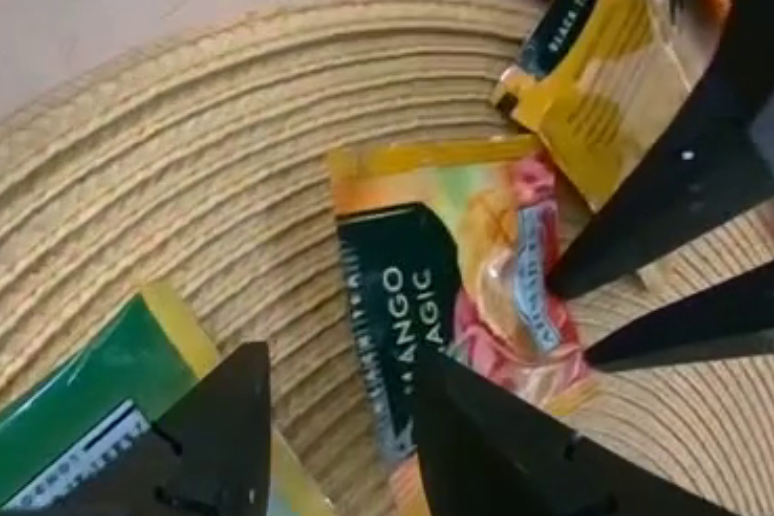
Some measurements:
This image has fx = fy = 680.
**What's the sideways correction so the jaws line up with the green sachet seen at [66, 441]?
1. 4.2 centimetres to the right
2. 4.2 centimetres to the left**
2.

